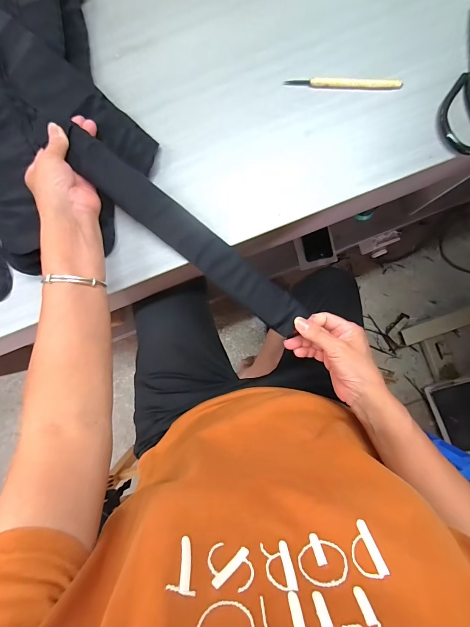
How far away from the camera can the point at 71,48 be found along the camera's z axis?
39.6 centimetres

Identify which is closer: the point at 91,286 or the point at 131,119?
the point at 91,286

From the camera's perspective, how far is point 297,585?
19.5 centimetres

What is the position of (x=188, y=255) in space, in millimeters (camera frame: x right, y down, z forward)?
(-59, -74, 399)

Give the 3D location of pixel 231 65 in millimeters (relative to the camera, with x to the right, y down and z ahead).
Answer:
(-4, -317, 399)

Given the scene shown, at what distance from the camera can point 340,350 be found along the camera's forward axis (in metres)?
0.375

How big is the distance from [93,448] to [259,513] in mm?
159

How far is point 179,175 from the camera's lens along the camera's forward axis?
1.326ft

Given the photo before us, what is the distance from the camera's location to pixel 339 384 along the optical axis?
0.386m

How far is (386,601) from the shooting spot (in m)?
0.180

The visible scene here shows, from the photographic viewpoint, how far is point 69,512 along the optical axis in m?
0.239

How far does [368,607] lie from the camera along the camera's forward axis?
7.04 inches

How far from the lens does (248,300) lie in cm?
40.7

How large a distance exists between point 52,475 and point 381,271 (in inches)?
44.11

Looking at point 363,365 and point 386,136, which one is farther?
point 386,136

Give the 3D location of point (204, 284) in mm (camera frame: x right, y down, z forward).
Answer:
(-49, -47, 507)

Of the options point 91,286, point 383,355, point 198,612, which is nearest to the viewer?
point 198,612

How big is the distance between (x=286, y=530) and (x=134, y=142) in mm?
451

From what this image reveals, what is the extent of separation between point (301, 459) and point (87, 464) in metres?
0.205

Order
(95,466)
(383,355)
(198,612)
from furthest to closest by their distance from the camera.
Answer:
(383,355) > (95,466) > (198,612)

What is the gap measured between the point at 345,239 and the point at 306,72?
22.96 inches

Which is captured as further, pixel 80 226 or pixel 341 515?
pixel 80 226

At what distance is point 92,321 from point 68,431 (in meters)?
0.105
